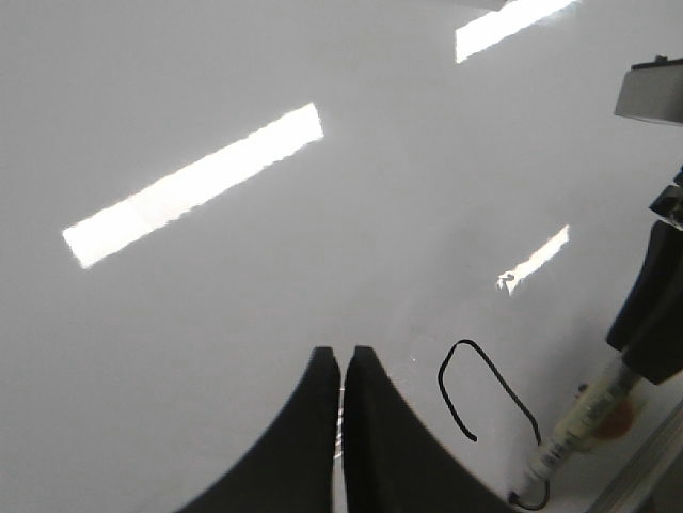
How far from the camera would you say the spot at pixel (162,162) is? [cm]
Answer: 33.4 centimetres
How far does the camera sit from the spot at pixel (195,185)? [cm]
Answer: 33.4 centimetres
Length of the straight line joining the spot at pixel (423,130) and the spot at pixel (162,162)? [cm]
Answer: 18.9 centimetres
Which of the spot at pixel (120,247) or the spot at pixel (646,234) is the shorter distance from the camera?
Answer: the spot at pixel (120,247)
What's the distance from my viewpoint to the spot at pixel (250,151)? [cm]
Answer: 35.4 centimetres
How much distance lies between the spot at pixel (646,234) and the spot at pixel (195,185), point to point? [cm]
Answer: 33.6 centimetres
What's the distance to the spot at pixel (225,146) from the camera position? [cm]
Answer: 35.0 centimetres
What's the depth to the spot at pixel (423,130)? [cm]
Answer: 39.9 centimetres
